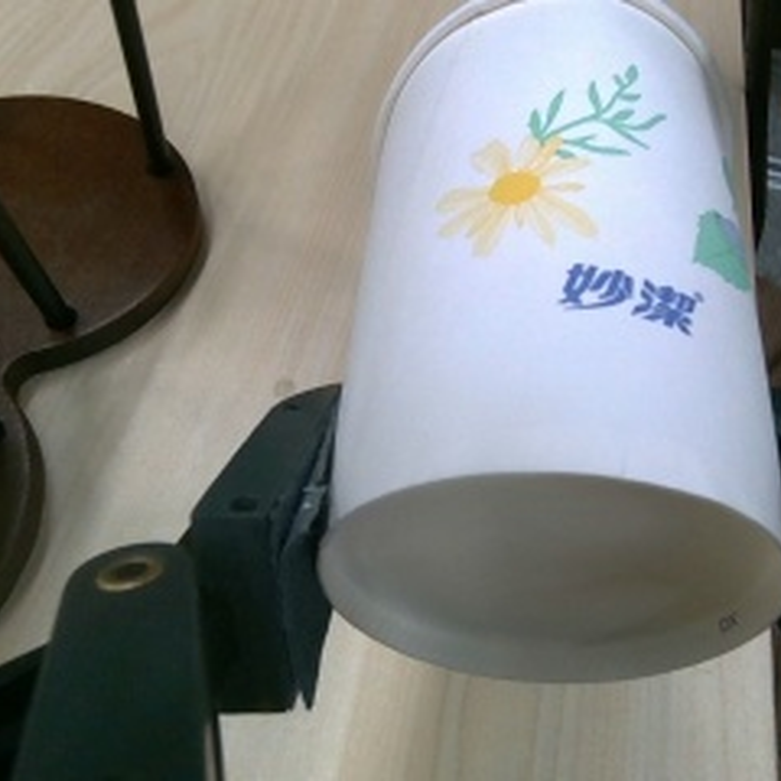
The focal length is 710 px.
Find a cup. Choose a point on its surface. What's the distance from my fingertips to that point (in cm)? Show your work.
Where the fingertips would meet: at (532, 438), depth ≈ 11.4 cm
Cup: at (564, 356), depth ≈ 6.5 cm
Forward = object depth − fingertip depth = 6.5 − 11.4 = -4.9 cm
Right of the fingertips ≈ -0.1 cm
Down from the fingertips ≈ -1.1 cm
Distance = √(forward² + right² + down²) = √((-4.9)² + (-0.1)² + (-1.1)²) = 5.0 cm
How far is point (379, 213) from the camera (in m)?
0.088
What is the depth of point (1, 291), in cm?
20.0
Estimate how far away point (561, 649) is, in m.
0.088
